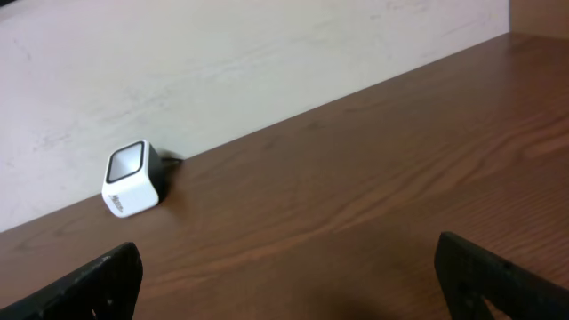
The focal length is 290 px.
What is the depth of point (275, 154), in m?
0.506
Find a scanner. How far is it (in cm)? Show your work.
Position in the image: (133, 178)
Edges: (101, 192), (163, 166)
Apparent size = √((163 − 101)² + (192 − 166)²) = 67 px
True size ≈ 11.4 cm
Depth = focal length × true size ÷ apparent size = 290 × 11.4 ÷ 67 = 49.3 cm
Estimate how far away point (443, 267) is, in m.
0.092
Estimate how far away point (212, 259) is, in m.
0.348
